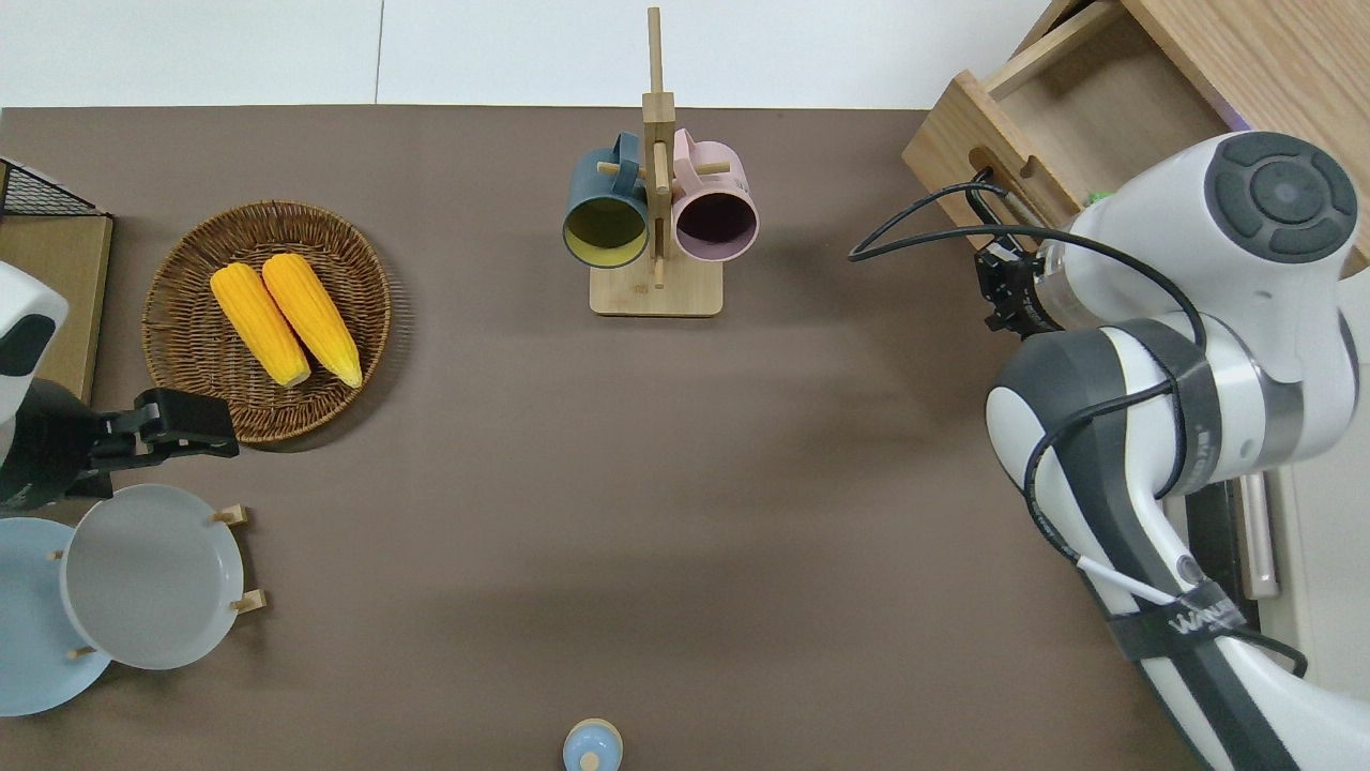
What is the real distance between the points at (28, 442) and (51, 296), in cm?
7.7
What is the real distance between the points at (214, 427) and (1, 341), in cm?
13.5
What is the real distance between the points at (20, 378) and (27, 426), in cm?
3.3
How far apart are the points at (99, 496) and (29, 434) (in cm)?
16.6
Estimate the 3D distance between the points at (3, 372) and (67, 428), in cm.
6.1
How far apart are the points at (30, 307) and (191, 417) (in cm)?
11.7
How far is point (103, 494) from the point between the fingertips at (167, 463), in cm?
4.4
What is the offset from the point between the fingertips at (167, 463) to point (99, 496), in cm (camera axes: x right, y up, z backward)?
-3.7, -2.1, 1.4
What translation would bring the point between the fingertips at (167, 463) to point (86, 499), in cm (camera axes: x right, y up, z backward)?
-3.9, -2.2, 2.2
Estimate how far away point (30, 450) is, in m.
0.370
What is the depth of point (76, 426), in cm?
39.9
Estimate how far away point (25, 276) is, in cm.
35.1
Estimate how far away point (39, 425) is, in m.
0.375
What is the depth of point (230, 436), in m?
0.474
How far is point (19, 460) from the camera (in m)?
0.366
